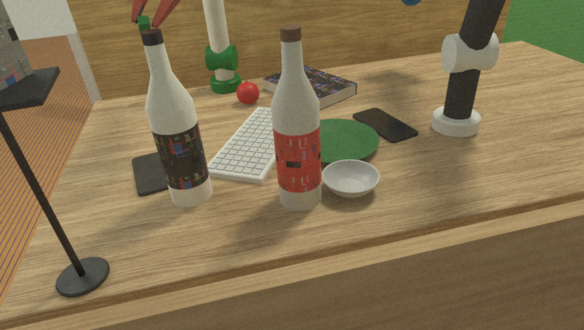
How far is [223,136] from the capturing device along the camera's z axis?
0.910 m

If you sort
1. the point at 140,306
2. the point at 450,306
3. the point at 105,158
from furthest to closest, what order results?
the point at 105,158, the point at 450,306, the point at 140,306

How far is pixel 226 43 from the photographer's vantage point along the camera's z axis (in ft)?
3.502

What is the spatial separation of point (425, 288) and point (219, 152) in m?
0.539

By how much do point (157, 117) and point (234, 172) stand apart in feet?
0.671

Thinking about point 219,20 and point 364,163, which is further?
point 219,20

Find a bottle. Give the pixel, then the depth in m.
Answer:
(175, 128), 0.610 m

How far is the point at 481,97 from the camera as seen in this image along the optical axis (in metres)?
0.999

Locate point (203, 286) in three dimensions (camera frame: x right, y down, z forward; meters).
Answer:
(-0.079, 0.109, 0.347)

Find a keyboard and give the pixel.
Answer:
[247,150]

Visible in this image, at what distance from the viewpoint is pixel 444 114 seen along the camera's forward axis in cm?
85.7

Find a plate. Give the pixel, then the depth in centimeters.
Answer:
(346, 139), 85.5 centimeters

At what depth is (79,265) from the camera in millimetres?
556

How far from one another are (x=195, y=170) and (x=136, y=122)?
43.0 cm

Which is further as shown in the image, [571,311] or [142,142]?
[142,142]

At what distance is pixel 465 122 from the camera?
824 millimetres

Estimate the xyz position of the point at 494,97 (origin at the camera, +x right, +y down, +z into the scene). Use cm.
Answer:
(52.1, -17.3, 99.4)

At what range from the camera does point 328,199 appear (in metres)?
0.691

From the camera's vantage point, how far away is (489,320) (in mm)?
466

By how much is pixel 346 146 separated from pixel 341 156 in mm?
40

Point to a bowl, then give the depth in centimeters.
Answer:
[350, 177], 73.4 centimeters
